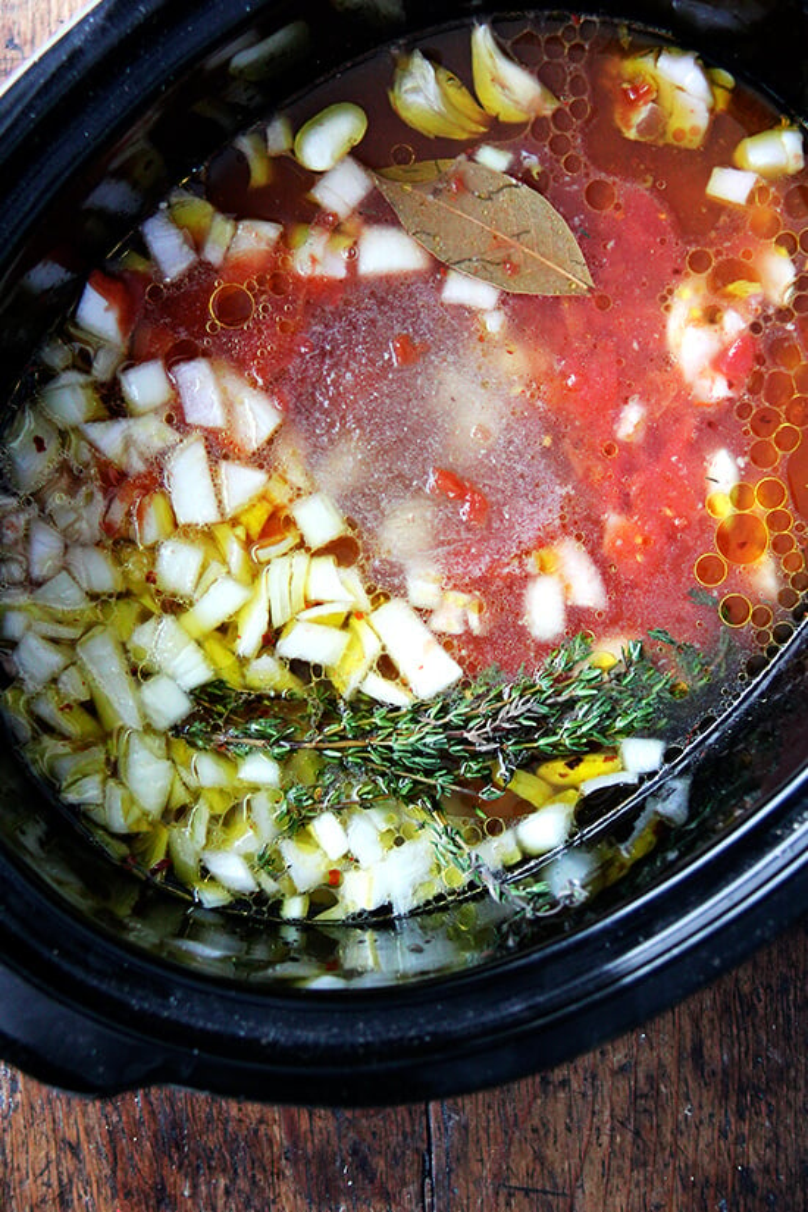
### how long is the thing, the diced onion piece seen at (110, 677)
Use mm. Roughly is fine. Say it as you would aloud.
Twenty-eight millimetres.

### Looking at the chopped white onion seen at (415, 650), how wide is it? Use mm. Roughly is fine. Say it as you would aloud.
Thirteen millimetres.

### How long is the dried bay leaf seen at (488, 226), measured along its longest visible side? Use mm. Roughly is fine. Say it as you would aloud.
Sixty-six millimetres.

